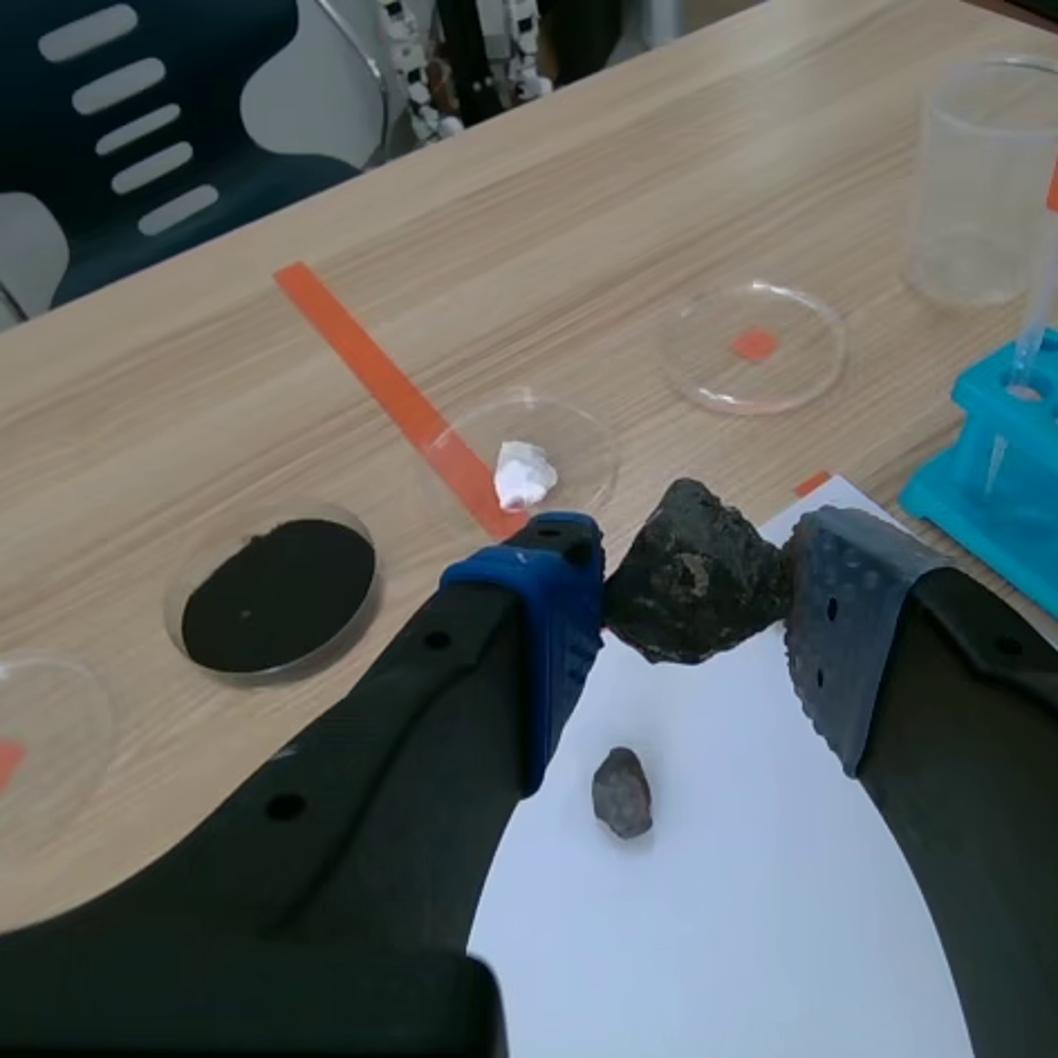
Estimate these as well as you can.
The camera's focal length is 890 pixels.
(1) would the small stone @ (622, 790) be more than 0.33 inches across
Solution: Yes.
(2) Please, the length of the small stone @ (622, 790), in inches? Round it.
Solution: Approximately 1 inch.
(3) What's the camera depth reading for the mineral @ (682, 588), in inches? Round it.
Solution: It's 5 inches away.
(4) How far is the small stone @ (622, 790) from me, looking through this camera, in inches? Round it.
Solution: It's roughly 11 inches from the lens.
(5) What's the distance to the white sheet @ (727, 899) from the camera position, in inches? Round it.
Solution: Maybe 11 inches.
